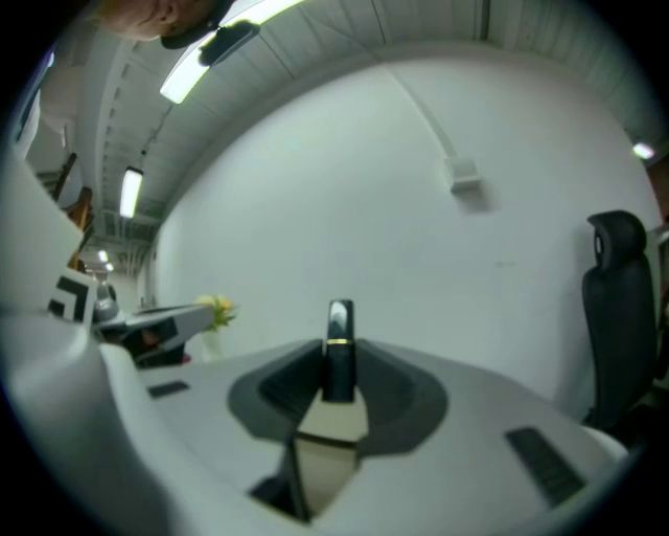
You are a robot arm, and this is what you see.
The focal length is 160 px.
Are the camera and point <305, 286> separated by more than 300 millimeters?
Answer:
Yes.
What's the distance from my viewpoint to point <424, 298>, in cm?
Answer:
I'd say 36.5 centimeters.
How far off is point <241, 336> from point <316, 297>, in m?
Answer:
0.459 meters
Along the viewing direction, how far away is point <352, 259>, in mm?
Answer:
Depth: 447 millimeters.
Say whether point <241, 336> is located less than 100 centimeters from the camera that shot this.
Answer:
Yes.
